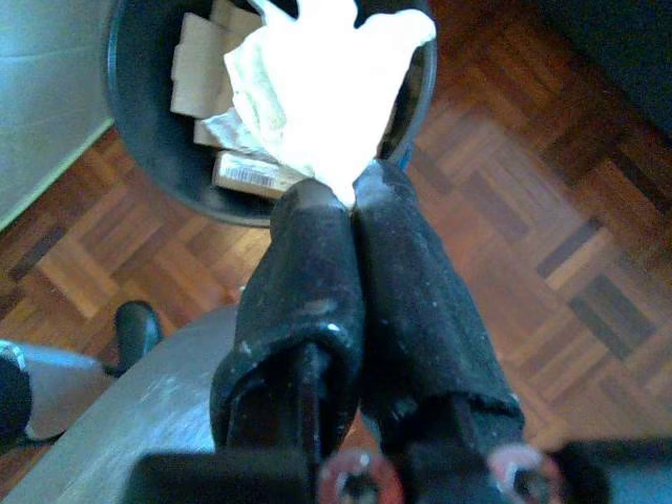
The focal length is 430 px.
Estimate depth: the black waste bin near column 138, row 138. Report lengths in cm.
39.3 centimetres

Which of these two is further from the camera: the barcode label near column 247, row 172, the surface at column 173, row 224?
the surface at column 173, row 224

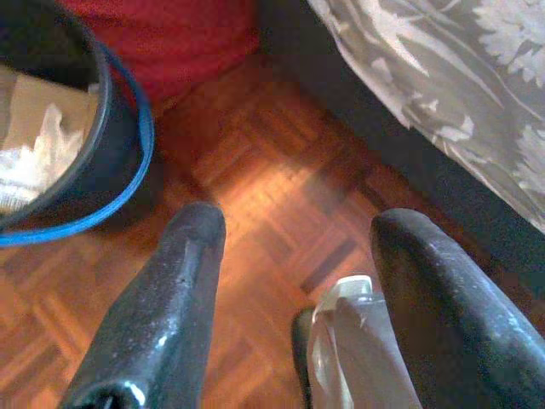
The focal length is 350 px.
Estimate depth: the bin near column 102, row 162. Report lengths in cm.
36.4 centimetres

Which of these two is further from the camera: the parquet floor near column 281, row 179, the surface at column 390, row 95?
the parquet floor near column 281, row 179

